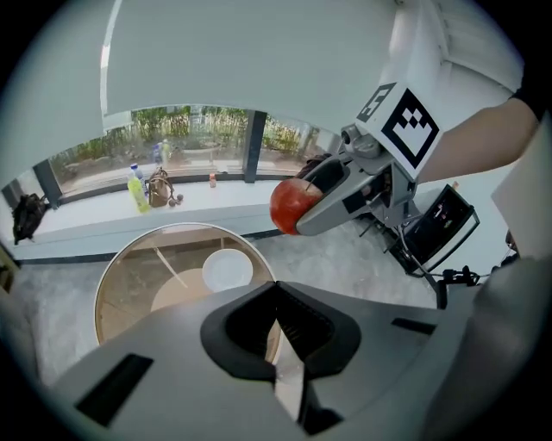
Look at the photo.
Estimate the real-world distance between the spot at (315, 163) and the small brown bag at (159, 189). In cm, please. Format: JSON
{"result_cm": 114.2}
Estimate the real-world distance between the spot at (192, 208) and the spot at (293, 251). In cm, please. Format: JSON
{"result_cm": 83.6}
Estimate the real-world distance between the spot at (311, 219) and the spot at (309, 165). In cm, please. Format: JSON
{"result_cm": 109.7}
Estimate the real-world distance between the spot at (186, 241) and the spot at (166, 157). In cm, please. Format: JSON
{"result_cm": 69.7}
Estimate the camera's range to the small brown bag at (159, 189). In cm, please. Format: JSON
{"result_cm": 51.9}
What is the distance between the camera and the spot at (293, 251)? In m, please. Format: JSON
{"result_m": 1.109}
